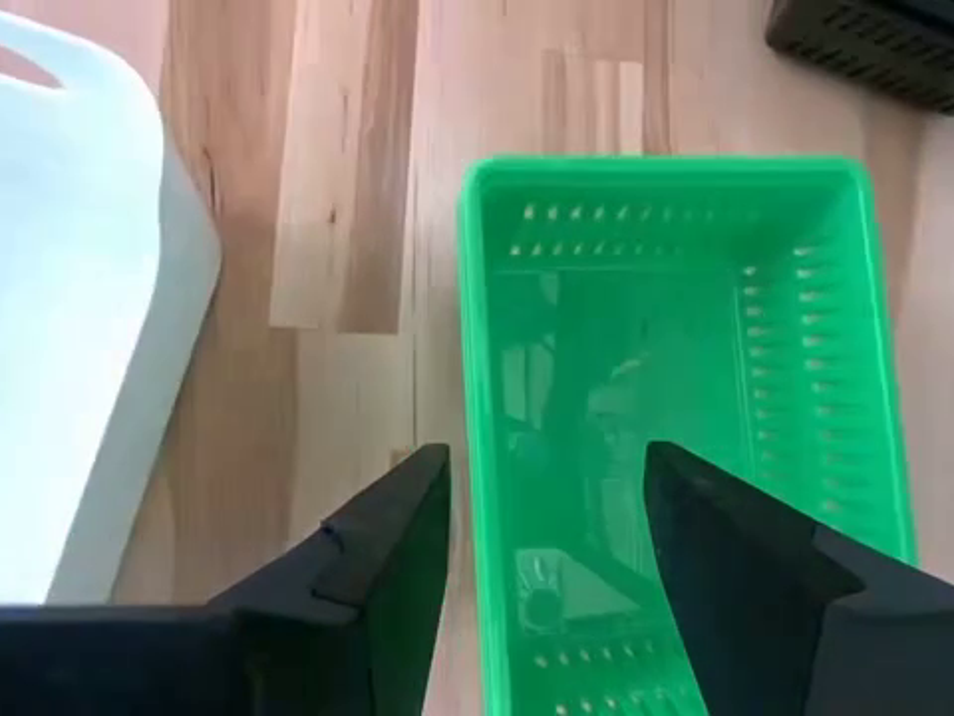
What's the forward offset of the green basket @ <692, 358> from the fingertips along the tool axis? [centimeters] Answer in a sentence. Counting only the direction the gripper points, the green basket @ <692, 358> is ahead of the jaw tips by 13 centimeters.
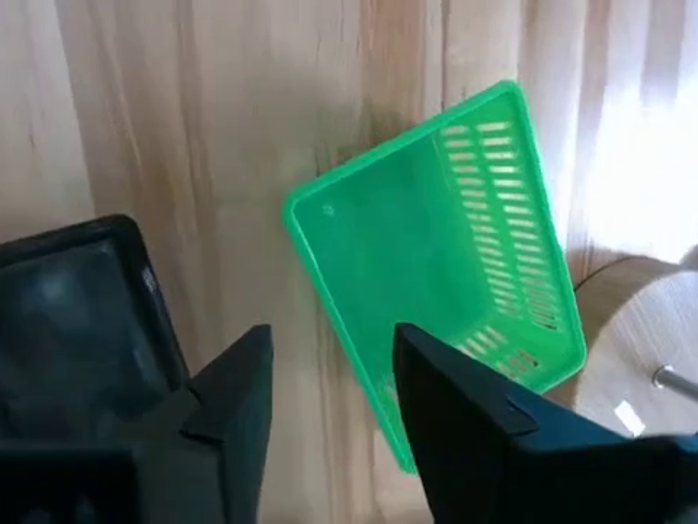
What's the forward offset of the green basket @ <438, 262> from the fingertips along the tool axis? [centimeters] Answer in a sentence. Counting only the direction the gripper points, the green basket @ <438, 262> is ahead of the jaw tips by 16 centimeters.
